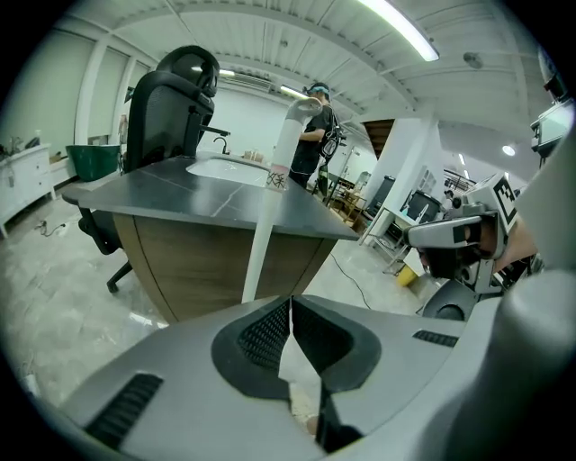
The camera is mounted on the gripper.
Query: Let me check the distance from point (367, 248) to point (363, 262). In mm, please. No need to be exact. Digits only.
Result: 558
Query: What is the range offset of point (256, 267) behind the handle seen at (267, 194) (mm)? No need to be exact. Digits only.
Result: 30
Query: From the camera, how far is point (362, 304) (mm)? No need to be exact. Digits only.
Result: 1042
Query: camera distance: point (172, 290) less than point (363, 262)?
Result: Yes.
